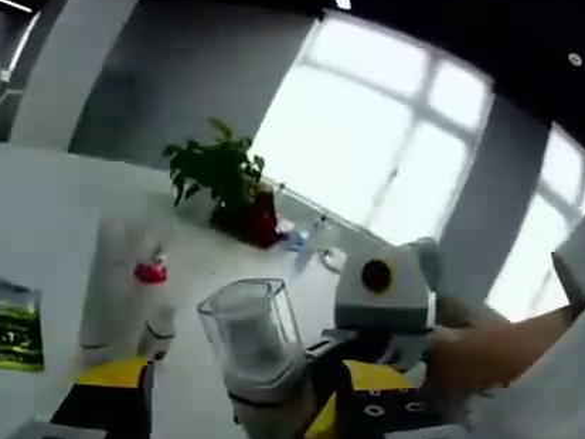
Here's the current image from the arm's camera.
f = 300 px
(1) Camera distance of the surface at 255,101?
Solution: approximately 257.5 centimeters
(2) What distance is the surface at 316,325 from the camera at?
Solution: approximately 70.5 centimeters
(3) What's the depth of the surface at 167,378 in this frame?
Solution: approximately 31.3 centimeters
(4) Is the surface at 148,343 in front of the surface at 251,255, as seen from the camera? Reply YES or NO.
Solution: YES
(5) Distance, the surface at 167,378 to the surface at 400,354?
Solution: approximately 28.9 centimeters
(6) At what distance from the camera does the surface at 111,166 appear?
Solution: approximately 111.4 centimeters
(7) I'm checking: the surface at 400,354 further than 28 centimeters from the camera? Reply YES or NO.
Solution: NO
